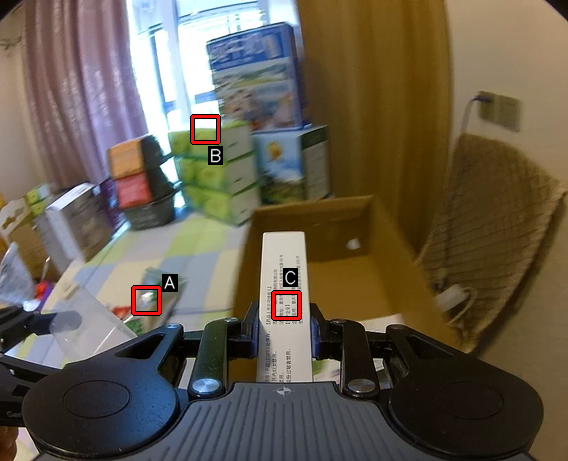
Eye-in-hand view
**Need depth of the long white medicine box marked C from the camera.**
12.3 centimeters

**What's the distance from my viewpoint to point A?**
42.7 centimeters

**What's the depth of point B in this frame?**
55.8 centimeters

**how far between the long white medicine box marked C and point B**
55.5 centimeters

